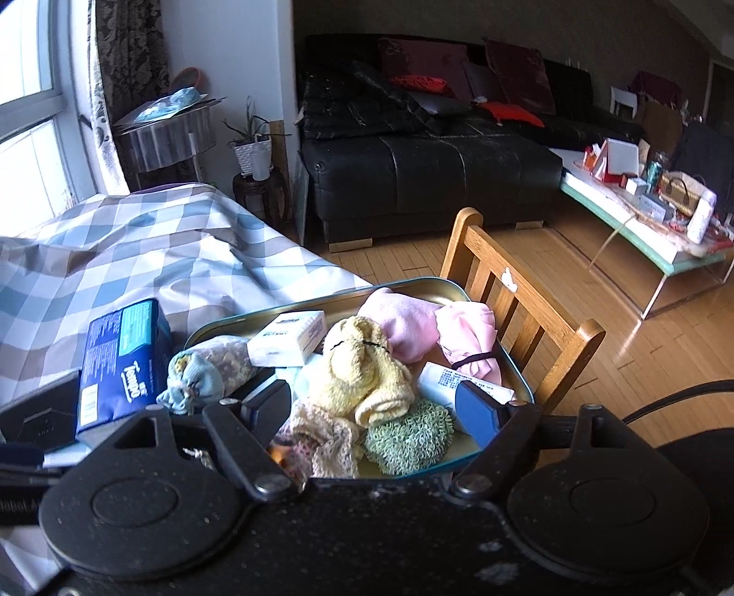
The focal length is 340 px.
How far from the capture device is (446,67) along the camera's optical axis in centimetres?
186.7

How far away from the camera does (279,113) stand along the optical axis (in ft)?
3.626

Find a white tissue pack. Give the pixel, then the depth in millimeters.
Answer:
[288,338], 286 millimeters

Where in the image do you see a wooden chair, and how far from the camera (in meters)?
(519, 298), 0.329 meters

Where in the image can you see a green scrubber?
(409, 440)

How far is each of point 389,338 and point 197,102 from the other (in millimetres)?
964

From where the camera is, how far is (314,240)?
1.162 meters

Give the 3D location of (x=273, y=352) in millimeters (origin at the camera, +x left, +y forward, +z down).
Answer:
(89, 289, 44)

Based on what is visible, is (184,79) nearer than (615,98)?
Yes

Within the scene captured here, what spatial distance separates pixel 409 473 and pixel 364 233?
40.05 inches

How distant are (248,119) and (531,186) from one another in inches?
43.12

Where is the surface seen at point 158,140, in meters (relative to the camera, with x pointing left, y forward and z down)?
(0.619, 0.756, -0.464)

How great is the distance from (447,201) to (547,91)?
1.903 m

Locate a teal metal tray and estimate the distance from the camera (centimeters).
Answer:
(516, 377), 27.8 centimeters

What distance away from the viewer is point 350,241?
3.869ft

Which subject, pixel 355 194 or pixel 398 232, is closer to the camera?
pixel 355 194

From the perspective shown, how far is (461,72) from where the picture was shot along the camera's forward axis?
1898 millimetres

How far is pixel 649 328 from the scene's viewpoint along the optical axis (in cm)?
90.8

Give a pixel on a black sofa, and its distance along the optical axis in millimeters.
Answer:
[436,168], 1049 millimeters

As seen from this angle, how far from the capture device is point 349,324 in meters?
0.267

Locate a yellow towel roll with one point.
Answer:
[362,372]

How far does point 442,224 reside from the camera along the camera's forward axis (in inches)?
48.01

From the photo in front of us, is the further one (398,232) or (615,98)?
(615,98)
